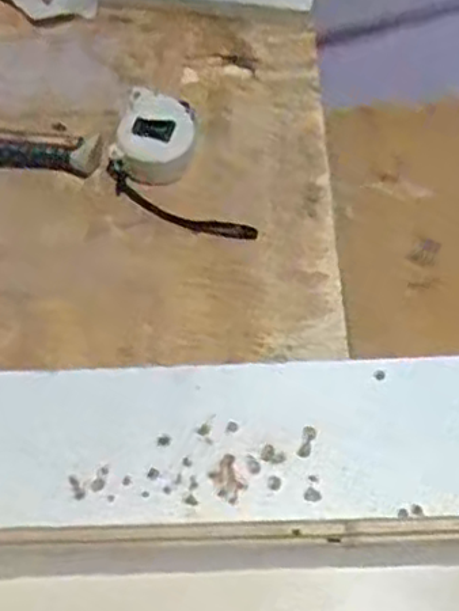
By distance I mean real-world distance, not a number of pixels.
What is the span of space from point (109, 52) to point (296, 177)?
0.221m

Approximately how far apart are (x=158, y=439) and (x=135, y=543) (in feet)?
0.279

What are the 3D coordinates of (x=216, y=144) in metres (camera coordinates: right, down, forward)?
(-0.011, -0.128, 0.678)

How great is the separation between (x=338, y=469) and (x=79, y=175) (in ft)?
1.059

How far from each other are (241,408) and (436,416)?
128 millimetres

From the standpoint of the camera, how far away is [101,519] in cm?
49.6

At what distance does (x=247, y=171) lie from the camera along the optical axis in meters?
0.669

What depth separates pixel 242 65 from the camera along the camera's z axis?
2.462 ft

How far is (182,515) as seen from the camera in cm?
50.1

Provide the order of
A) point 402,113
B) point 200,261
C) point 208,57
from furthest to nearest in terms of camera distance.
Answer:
point 208,57 → point 402,113 → point 200,261

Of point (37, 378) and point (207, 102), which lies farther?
point (207, 102)

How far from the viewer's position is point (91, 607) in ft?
1.573

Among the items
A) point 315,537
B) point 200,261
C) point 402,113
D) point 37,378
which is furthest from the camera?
point 402,113

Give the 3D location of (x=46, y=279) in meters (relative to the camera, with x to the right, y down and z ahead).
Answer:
(-0.140, -0.020, 0.624)

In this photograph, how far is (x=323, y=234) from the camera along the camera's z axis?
64.9 centimetres

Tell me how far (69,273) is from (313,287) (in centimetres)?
18.4

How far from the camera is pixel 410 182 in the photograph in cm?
66.8

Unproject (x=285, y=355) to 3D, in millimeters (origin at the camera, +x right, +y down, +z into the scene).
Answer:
(40, 36, 586)

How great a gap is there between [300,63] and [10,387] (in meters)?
0.385

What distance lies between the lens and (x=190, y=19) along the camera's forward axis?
2.531 feet

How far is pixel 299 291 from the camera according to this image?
61.7 centimetres

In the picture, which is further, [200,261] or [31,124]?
[31,124]

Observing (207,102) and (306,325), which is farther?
(207,102)
